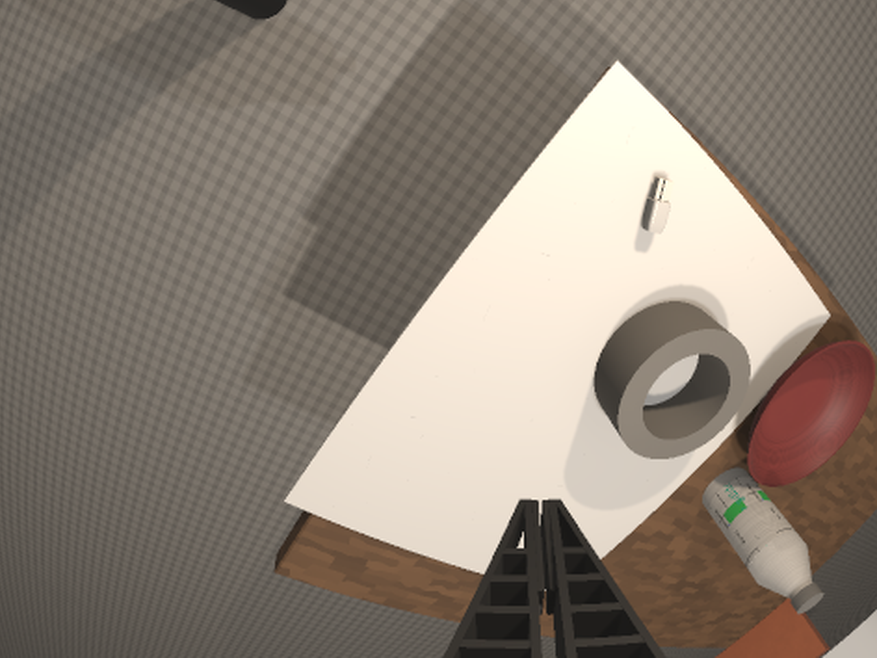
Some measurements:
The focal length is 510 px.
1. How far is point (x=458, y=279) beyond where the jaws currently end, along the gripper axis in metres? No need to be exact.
About 0.21 metres, forward only.
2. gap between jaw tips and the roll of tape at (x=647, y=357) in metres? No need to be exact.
0.22 metres from the fingertips.
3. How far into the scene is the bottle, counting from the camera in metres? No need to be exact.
Approximately 0.41 metres.
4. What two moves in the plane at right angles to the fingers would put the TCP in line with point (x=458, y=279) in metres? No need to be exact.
Needs 0.04 metres to the left and 0.01 metres up to point at point (x=458, y=279).
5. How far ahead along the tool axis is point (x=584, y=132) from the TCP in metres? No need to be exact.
Still 0.22 metres.
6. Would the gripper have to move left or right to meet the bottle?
The bottle? right.
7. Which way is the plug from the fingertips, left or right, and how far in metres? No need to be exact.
Maybe 0.09 metres to the right.
